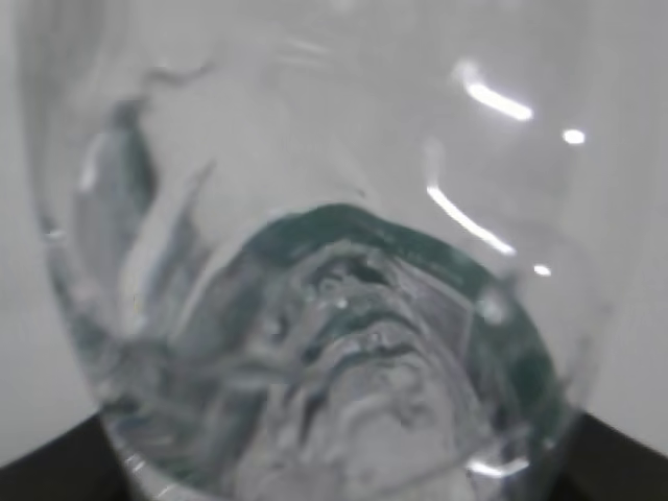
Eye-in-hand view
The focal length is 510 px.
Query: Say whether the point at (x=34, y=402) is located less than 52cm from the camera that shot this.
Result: yep
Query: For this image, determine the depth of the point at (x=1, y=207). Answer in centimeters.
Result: Close to 26.9cm.
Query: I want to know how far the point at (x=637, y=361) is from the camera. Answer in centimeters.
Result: Approximately 38.9cm.
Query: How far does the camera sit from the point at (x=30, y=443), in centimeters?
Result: Roughly 23.0cm.
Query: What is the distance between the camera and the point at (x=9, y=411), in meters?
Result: Roughly 0.229m from the viewpoint.
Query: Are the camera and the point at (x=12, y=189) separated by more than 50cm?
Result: nope
